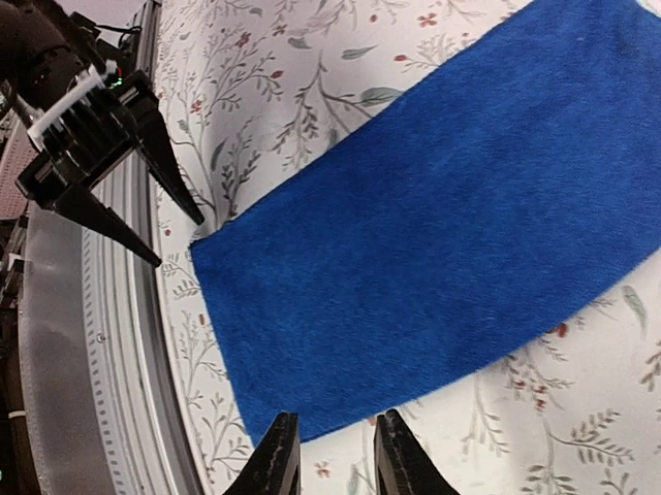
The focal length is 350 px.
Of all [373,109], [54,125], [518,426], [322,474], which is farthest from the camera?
[373,109]

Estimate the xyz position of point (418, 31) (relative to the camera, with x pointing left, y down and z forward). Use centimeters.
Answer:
(-5.5, -13.7, 19.3)

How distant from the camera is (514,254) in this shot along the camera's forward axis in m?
0.14

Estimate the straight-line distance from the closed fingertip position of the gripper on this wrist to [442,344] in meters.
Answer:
0.07

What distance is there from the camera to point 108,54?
1.288 ft

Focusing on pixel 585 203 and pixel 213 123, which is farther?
pixel 213 123

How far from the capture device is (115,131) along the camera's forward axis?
0.350 ft

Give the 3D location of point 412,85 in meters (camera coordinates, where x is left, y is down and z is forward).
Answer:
(-0.047, -0.093, 0.187)

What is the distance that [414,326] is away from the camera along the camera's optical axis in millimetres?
154

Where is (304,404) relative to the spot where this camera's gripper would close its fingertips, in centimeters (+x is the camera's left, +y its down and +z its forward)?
(1.6, 3.2, 7.9)

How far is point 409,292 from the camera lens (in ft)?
0.52

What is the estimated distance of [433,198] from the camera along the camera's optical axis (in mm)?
162

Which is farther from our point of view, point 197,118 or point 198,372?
point 197,118

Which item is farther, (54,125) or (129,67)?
(129,67)

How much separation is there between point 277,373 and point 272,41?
256 millimetres

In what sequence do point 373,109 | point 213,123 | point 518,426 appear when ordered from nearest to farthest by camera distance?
point 518,426, point 373,109, point 213,123

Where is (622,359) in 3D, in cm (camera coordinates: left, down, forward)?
(-12.5, 4.9, 11.0)

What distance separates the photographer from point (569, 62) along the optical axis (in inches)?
5.46

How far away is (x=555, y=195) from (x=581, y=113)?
0.158 feet

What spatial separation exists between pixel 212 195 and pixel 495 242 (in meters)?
0.20

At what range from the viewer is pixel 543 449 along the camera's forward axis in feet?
0.39

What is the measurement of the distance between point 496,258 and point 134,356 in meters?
0.29

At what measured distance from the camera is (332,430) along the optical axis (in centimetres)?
16.3

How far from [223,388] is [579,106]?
10.43 inches

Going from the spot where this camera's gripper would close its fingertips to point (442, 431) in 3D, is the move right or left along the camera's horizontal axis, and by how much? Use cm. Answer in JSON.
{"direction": "right", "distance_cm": 5.0}

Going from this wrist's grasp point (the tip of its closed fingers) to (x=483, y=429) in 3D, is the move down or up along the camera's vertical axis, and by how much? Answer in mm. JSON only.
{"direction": "down", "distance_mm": 31}

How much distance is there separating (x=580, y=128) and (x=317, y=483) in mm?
232
